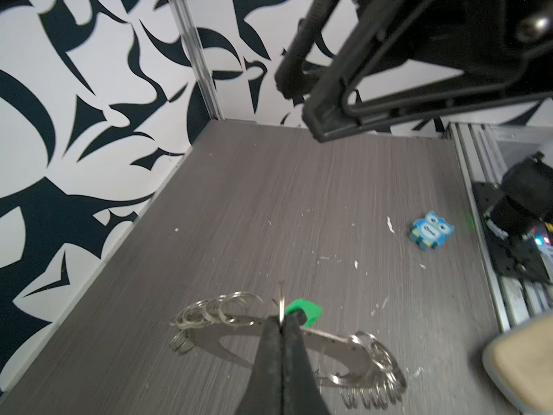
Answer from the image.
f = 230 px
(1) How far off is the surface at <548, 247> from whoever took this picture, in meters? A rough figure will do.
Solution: 0.39 meters
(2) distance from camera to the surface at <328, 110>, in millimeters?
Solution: 85 millimeters
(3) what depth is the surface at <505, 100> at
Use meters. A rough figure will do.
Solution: 0.08 meters
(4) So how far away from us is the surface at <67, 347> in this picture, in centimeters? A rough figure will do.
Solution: 41 centimeters
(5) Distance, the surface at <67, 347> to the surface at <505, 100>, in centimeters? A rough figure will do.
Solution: 60 centimeters
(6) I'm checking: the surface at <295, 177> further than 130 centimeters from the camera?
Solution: No
